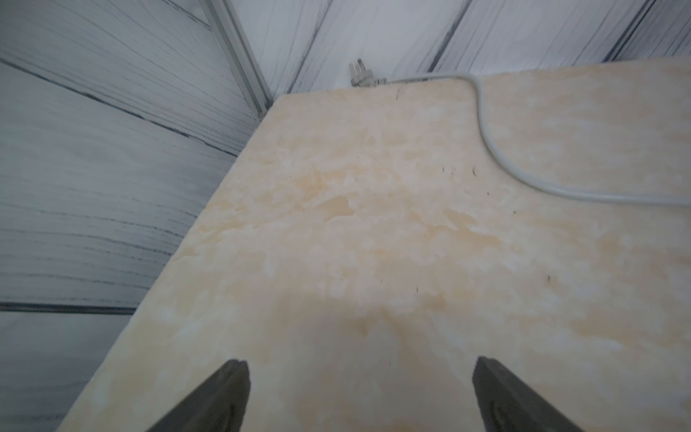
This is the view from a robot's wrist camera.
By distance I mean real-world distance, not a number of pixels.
Pixel 425,224 and pixel 394,26 sit about 9.6 inches from each other.
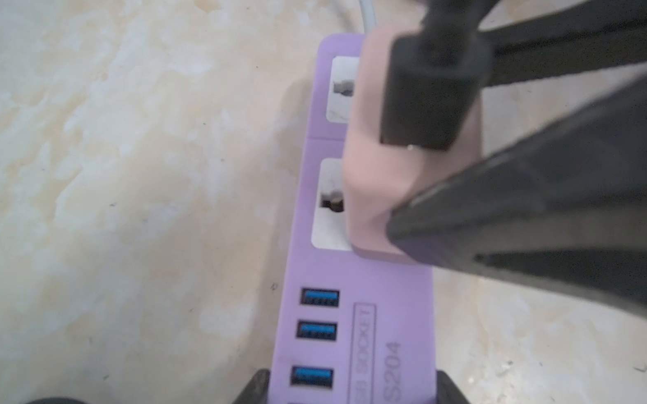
Pixel 105,250 and pixel 23,249 sit about 1.3 inches from each other.
